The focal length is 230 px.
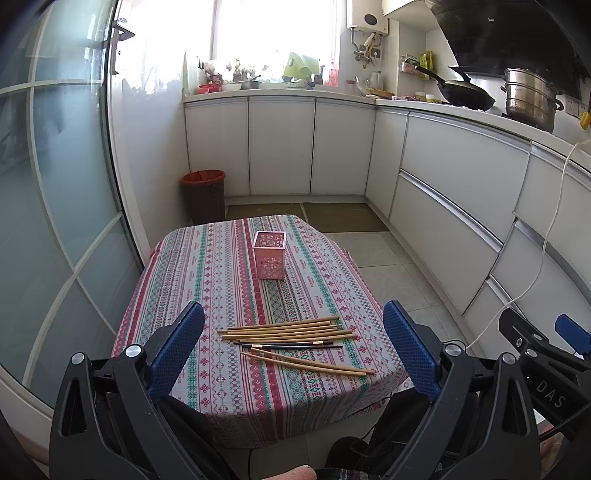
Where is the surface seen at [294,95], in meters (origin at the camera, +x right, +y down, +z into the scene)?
(-0.013, -0.869, 1.155)

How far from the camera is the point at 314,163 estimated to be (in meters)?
1.426

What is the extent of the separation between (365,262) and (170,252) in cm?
86.5

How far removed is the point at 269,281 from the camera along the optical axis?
1.897ft

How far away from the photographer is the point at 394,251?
1.165m

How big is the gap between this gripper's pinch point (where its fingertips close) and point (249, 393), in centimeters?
31.6

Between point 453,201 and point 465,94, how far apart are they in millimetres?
586

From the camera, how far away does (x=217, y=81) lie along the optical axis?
145.2 centimetres

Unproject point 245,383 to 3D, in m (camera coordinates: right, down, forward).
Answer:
(-0.092, 0.256, 0.344)

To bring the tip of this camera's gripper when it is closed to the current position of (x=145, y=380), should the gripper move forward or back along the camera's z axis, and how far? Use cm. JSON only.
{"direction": "back", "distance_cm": 7.4}

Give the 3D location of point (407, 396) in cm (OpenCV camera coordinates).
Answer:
(15.8, 22.1, 23.8)

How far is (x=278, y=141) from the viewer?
1.319 meters

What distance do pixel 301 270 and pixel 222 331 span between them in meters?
0.274

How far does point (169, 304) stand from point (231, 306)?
6.42 inches

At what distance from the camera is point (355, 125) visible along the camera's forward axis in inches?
51.34

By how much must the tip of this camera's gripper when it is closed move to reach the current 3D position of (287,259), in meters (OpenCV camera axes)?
(-0.026, 0.019, 0.525)

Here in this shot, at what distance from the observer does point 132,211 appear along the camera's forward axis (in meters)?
0.532

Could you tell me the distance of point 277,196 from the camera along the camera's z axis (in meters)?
1.541

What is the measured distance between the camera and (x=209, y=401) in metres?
0.302

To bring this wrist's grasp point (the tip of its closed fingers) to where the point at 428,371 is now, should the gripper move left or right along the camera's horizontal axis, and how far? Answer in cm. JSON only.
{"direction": "right", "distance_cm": 4.7}

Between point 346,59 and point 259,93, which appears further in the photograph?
point 346,59

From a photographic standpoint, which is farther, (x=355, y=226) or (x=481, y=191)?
(x=355, y=226)

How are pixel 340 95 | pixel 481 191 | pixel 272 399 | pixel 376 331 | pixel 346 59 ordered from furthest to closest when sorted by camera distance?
1. pixel 346 59
2. pixel 340 95
3. pixel 481 191
4. pixel 376 331
5. pixel 272 399

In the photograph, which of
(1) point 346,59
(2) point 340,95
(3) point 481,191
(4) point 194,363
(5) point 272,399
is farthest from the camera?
(1) point 346,59

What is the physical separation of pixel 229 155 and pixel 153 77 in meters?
0.734

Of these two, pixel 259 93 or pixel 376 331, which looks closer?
pixel 376 331

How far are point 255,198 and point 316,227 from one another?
482 mm
